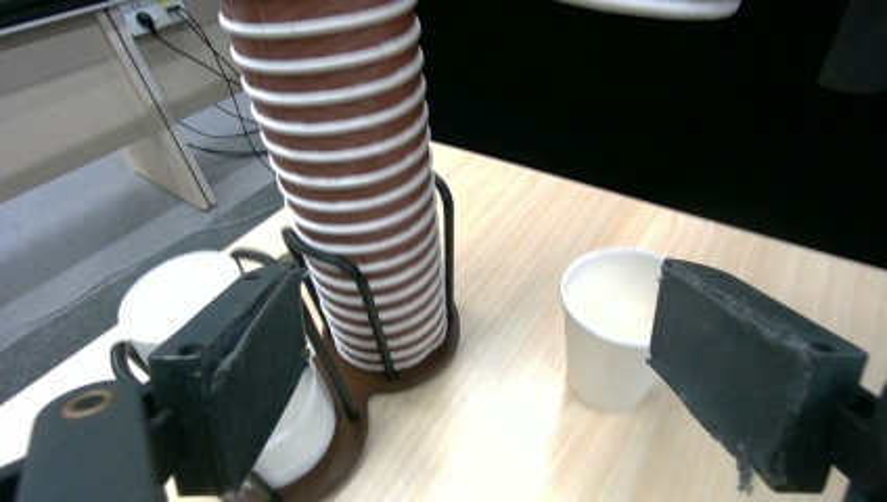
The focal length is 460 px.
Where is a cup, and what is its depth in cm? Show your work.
Pixel: (611, 277)
Endpoints: (606, 411), (612, 248)
Size in pixels = sqrt((612 - 606)^2 + (411 - 248)^2) = 163 px
Physical size: about 10.7 cm
Distance from the camera = focal length * physical size / size in pixels = 460 * 10.7 / 163 = 30.2 cm
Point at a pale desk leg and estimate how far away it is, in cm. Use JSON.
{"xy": [157, 155], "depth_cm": 152.2}
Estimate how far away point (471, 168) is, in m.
0.52
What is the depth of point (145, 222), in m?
1.56
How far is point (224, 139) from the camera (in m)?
1.92
